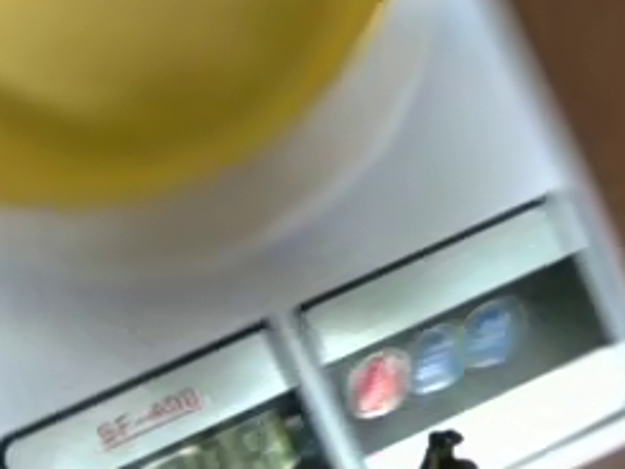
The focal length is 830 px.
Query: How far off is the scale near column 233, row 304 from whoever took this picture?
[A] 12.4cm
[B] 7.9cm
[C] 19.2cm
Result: [C] 19.2cm
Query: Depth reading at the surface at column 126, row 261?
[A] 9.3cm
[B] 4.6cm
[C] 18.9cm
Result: [C] 18.9cm
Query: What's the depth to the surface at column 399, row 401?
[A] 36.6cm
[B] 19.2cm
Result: [B] 19.2cm
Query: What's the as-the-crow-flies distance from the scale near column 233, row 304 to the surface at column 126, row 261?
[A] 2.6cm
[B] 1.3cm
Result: [A] 2.6cm
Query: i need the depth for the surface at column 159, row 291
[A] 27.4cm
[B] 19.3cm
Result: [B] 19.3cm
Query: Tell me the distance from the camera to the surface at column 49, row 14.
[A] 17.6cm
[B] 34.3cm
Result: [A] 17.6cm
